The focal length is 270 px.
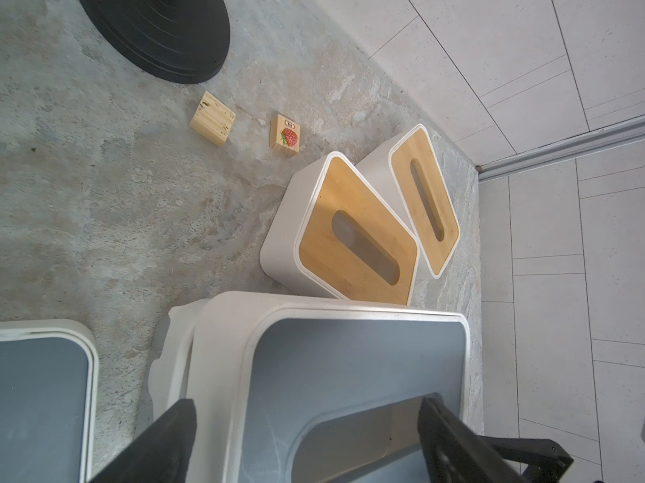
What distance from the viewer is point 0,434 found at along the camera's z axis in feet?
0.350

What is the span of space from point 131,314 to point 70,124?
127 millimetres

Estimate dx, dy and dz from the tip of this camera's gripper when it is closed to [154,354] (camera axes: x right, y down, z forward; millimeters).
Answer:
(-121, 24, 99)

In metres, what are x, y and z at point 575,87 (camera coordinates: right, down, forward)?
(0.427, -0.243, 0.492)

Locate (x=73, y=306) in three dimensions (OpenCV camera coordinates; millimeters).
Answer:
(-162, 39, 166)

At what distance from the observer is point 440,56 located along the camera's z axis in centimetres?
44.7

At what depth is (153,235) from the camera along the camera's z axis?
0.201m

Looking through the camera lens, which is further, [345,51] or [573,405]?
[573,405]

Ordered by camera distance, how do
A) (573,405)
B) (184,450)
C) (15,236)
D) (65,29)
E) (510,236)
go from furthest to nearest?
1. (510,236)
2. (573,405)
3. (65,29)
4. (15,236)
5. (184,450)

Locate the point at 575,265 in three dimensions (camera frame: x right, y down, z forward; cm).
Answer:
(52.1, 4.7, 58.4)

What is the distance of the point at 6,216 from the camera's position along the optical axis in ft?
0.495

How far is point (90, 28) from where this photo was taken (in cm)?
19.1

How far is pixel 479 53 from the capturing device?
1.448 feet

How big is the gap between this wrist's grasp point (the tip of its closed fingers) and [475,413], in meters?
0.633

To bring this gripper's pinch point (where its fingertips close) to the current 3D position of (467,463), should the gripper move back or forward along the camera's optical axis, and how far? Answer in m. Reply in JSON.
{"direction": "back", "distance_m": 0.027}

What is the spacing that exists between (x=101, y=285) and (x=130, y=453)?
0.156 metres

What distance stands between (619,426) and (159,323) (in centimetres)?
76.4

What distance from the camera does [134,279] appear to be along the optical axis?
0.190 meters

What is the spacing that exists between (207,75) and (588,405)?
801mm

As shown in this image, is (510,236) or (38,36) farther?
(510,236)

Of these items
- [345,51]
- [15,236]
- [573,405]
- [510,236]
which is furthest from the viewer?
[510,236]

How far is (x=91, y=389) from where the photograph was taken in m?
0.128

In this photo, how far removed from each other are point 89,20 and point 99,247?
0.151 m

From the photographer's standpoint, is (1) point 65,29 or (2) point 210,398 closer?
(2) point 210,398

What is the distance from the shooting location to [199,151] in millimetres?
232

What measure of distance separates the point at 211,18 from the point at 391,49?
298 millimetres

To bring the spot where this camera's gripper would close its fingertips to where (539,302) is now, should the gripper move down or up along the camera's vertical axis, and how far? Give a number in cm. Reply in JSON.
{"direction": "down", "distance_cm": 7.3}
